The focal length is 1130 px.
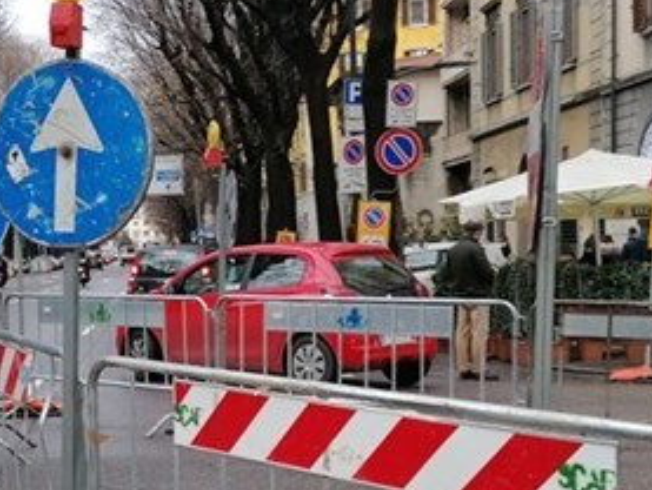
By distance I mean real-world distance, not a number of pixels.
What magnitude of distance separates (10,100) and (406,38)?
169 feet

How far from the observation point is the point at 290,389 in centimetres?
376

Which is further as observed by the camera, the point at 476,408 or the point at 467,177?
the point at 467,177

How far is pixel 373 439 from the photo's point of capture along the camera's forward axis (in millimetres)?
3561

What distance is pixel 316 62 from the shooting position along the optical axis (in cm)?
1873

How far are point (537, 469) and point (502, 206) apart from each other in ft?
44.3

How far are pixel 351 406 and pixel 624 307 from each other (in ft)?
20.1

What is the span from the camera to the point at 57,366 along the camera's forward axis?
561 centimetres

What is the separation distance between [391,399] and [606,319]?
6290 millimetres

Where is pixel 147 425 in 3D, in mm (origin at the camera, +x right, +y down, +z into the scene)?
(-1442, 1460, 9009)

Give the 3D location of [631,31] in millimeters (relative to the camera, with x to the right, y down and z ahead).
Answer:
(5921, -4196, 23620)

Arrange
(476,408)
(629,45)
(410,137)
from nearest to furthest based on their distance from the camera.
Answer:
(476,408)
(410,137)
(629,45)

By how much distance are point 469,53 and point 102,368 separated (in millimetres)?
32791

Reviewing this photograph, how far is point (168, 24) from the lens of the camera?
2736 cm

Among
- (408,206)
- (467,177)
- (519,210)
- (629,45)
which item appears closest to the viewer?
(519,210)

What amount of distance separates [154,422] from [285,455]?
5.55 meters

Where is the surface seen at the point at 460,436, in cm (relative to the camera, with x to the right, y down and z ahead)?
(38, 55, 335)

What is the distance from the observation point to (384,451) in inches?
139

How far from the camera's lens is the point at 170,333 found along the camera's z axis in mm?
11023

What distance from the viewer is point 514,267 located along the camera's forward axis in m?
15.5

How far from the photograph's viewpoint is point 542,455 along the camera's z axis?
10.4 ft

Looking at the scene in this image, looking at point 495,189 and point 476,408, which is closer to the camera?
point 476,408

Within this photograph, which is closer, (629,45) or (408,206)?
(629,45)
